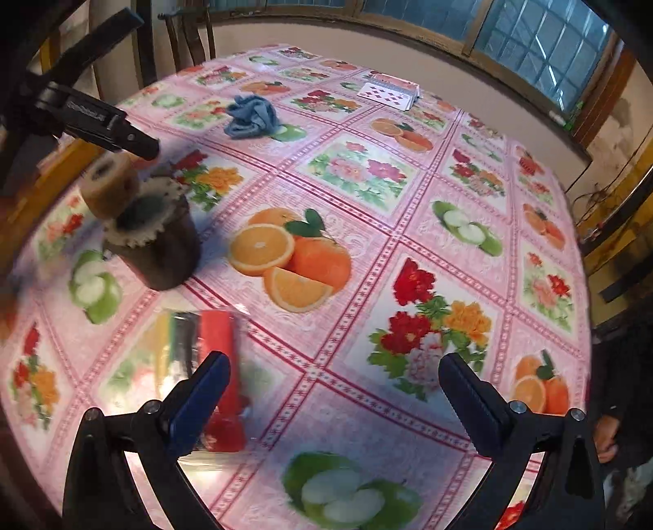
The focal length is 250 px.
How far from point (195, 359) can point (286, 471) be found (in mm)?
81

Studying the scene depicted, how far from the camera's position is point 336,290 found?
0.554 ft

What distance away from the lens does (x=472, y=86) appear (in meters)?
0.75

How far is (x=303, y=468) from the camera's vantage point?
11.3cm

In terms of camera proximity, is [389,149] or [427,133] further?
[427,133]

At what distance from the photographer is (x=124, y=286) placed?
141mm

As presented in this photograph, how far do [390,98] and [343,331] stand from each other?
41.3cm

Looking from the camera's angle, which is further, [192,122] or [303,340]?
[192,122]

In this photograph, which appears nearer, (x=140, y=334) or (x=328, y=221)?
(x=140, y=334)

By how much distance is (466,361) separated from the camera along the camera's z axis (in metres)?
0.15

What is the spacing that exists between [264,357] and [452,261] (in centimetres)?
16.6

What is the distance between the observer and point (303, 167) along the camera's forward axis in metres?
0.22

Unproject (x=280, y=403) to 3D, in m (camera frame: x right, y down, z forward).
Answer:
(-0.030, 0.071, 0.130)

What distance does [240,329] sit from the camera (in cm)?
14.6

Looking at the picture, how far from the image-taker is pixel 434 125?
0.34m

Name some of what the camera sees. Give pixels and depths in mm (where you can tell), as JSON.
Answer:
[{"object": "cream fringe", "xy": [123, 237], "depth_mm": 101}, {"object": "tan roll", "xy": [105, 185]}, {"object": "tablecloth", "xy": [408, 244], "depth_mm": 198}]

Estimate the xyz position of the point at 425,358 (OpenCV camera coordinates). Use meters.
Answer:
(0.062, 0.052, 0.154)

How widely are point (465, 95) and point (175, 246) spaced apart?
4.239 ft
